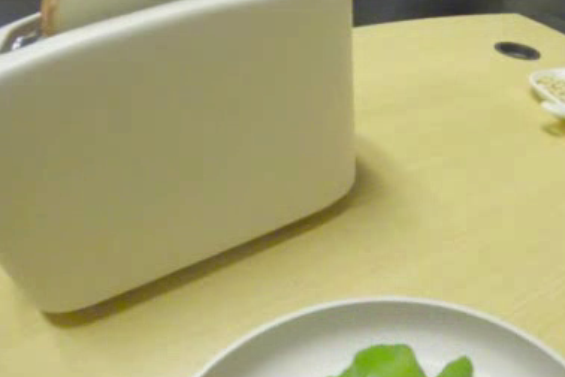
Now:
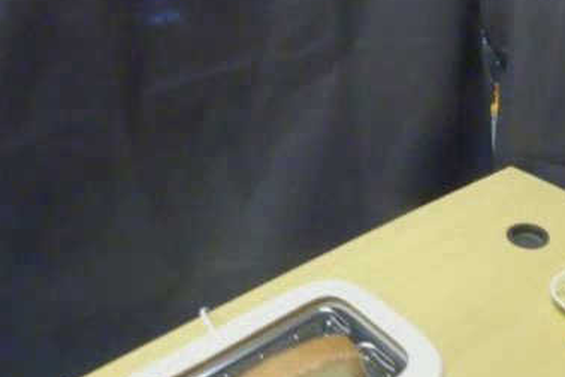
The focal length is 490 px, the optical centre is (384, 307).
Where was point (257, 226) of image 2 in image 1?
hidden
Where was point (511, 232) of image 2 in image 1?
[501, 46]
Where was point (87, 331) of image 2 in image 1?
hidden
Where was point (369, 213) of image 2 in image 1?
hidden
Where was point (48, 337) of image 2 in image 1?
hidden
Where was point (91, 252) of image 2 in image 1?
hidden
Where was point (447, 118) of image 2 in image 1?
out of view
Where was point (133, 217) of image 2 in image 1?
hidden
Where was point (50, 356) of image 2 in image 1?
hidden
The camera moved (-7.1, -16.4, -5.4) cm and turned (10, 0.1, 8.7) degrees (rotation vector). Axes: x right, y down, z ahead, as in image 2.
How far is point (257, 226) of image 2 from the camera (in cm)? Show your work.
Same point in image 1: hidden, so can't triangulate
Depth by eye ~ 76.4 cm
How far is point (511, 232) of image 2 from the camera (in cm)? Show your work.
Same point in image 1: (501, 46)
Lens distortion: too large to triangulate
Depth by eye ~ 60.8 cm
